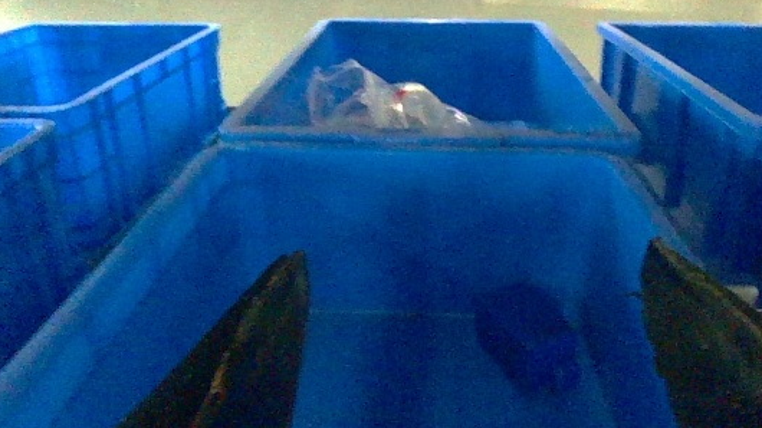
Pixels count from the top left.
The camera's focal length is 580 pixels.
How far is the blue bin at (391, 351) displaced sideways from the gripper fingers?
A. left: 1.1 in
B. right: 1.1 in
A.
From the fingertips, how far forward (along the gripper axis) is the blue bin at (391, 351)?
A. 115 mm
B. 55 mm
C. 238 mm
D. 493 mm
C.
